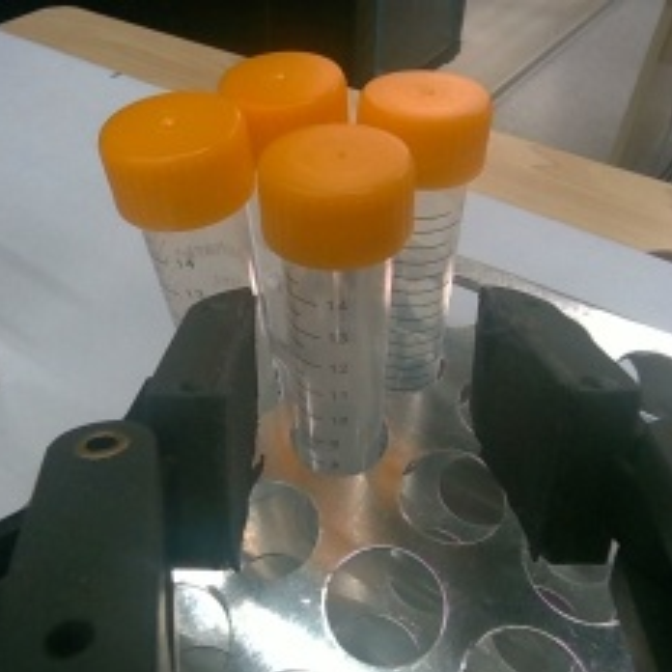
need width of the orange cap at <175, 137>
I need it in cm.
1.9 cm
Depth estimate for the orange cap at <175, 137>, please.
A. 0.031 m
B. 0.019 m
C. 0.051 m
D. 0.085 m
D
